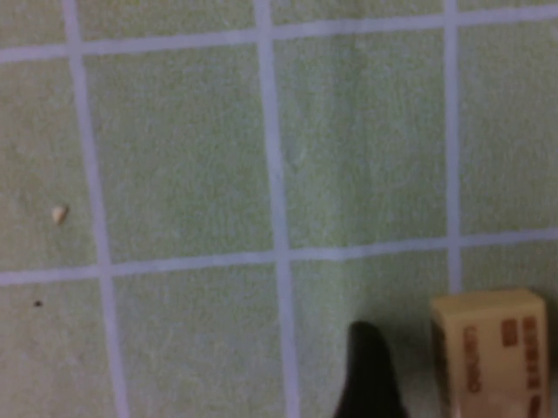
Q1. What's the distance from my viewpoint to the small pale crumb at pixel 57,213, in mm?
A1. Its depth is about 128 mm.

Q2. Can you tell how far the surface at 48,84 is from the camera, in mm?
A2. 123 mm from the camera.

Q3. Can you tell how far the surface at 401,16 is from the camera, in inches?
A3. 4.9 in, roughly.

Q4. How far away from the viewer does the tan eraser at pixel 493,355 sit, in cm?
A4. The depth is 12.2 cm.

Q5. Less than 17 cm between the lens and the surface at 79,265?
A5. Yes.

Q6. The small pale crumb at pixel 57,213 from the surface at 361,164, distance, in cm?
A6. ~7.4 cm

